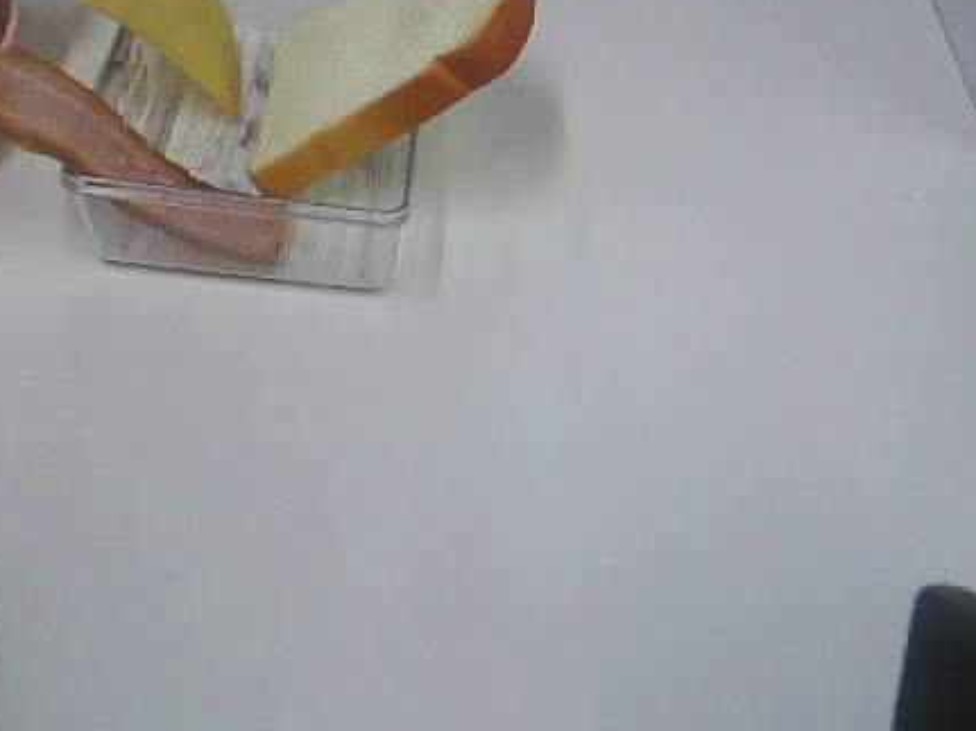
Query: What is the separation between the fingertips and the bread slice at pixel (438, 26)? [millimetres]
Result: 363
